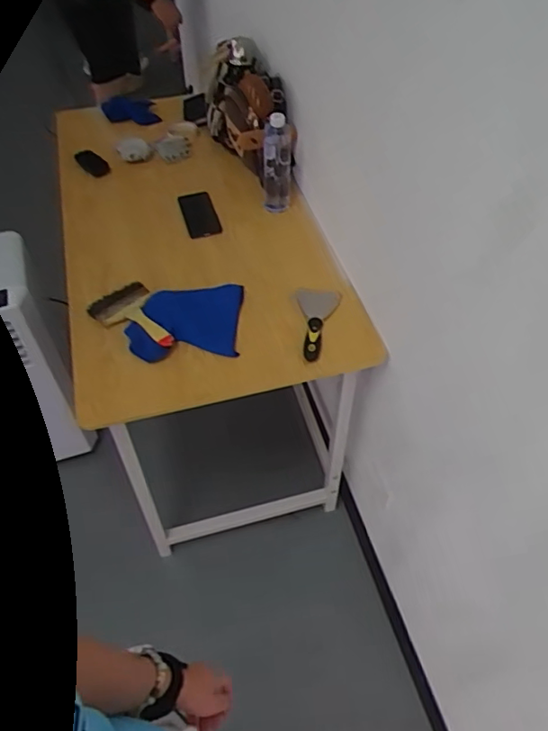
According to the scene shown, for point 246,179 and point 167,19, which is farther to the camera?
point 167,19

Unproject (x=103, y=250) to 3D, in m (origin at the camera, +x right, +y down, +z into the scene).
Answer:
(-0.409, -0.276, 1.375)

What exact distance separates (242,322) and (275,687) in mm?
888

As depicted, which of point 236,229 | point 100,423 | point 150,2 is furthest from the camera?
point 150,2

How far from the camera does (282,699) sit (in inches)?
53.89

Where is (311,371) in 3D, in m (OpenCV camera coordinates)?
(0.071, 0.011, 1.078)

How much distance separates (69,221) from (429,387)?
0.97m

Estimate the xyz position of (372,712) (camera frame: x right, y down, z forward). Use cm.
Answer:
(22.7, 80.3, 132.8)

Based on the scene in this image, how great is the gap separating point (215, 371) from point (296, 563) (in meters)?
0.69

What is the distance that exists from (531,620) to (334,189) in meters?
0.93

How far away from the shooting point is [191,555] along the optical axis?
1578 millimetres

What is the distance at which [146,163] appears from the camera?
1490mm

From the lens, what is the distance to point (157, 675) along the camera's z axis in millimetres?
588

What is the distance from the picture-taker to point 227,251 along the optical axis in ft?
4.29

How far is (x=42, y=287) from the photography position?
162.4cm

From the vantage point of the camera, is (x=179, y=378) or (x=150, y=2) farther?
(x=150, y=2)

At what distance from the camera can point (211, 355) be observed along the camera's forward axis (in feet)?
3.56

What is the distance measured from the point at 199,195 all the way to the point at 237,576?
3.175ft

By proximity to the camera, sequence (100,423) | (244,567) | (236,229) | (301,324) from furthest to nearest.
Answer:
(244,567) > (236,229) > (301,324) > (100,423)

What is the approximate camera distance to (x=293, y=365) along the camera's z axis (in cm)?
107.8

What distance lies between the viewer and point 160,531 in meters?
1.48

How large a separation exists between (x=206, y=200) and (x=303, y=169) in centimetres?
24.3

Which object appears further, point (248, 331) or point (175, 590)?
point (175, 590)
